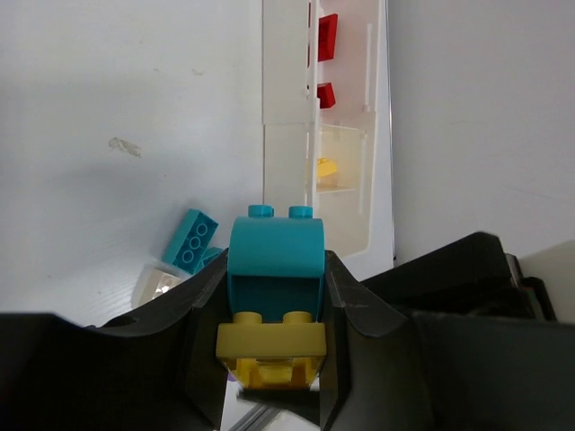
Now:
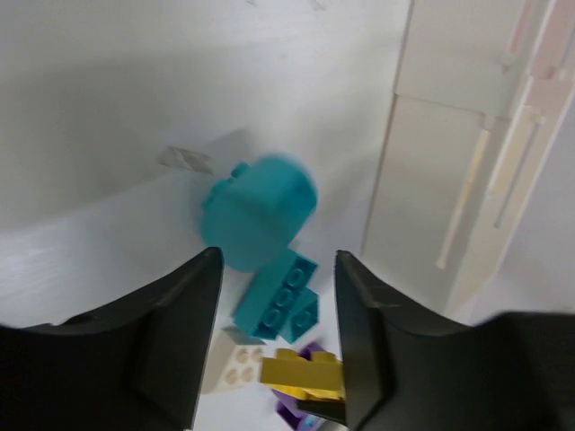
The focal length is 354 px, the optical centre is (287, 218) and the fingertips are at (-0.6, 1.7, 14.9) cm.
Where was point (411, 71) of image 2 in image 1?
[268, 109]
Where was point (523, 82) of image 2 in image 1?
[314, 102]
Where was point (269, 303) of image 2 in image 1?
[182, 243]
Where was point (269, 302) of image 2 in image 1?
[182, 244]
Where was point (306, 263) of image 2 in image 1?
[211, 222]
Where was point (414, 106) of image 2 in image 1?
[274, 129]
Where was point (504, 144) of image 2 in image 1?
[315, 136]
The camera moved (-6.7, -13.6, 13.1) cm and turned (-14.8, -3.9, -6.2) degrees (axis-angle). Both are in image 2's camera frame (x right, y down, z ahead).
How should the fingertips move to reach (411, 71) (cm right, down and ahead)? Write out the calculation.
In image 1: (268, 109)
Lens distortion: small
Corrected for the turn = (268, 109) rotated by (14.8, 3.9, 6.2) degrees = (310, -3)
Shift in x = 310 − 411 = -101 px
Pixels from centre = 310 − 287 = 23 px
Depth = (focal length × move right − pixels from centre × move ahead) ÷ shift = (354 × (-6.7) − 23 × 13.1) ÷ (-101) = (-2371.8 − 301.3) ÷ (-101) = -2673.1 ÷ (-101) = 26.5 cm
Right of the camera = (x − centre x) × depth ÷ focal length = (411 − 287) × 26.5 ÷ 354 = 9.3 cm
Down from the camera = (y − centre y) × depth ÷ focal length = (71 − 218) × 26.5 ÷ 354 = -11.0 cm
From the fingertips = (right, down, depth) − fingertips = (9.3, -11.0, 26.5) − (-0.6, 1.7, 14.9) = (9.9, -12.7, 11.6) cm
Between the fingers? no
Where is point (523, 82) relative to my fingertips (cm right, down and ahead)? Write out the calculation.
In image 1: (314, 102)
Lens distortion: small
Corrected for the turn = (314, 102) rotated by (14.8, 3.9, 6.2) degrees = (363, -7)
Shift in x = 363 − 523 = -160 px
Pixels from centre = 363 − 287 = 76 px
Depth = (focal length × move right − pixels from centre × move ahead) ÷ shift = (354 × (-6.7) − 76 × 13.1) ÷ (-160) = (-2371.8 − 995.6) ÷ (-160) = -3367.4 ÷ (-160) = 21.0 cm
Right of the camera ≈ 14.2 cm
Down from the camera ≈ -8.3 cm
From the fingertips = (right, down, depth) − fingertips = (14.2, -8.3, 21.0) − (-0.6, 1.7, 14.9) = (14.8, -10.0, 6.1) cm
Between the fingers? no
